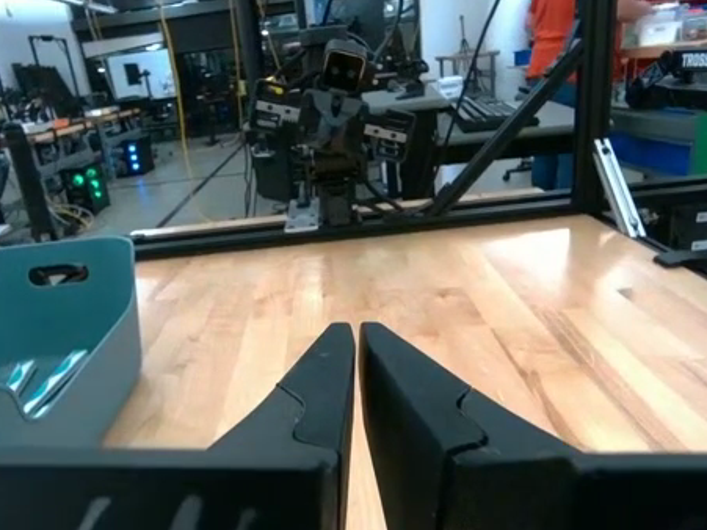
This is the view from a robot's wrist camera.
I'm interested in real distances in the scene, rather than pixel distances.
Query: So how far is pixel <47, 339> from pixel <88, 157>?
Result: about 390.8 cm
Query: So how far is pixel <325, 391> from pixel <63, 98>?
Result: about 480.6 cm
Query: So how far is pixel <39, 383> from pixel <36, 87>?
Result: about 437.5 cm
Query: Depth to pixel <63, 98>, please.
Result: about 399.4 cm
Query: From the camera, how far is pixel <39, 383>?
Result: about 43.4 cm
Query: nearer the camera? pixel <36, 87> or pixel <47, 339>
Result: pixel <47, 339>
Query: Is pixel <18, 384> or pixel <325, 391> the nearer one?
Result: pixel <325, 391>
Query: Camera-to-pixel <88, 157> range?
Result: about 381.8 cm
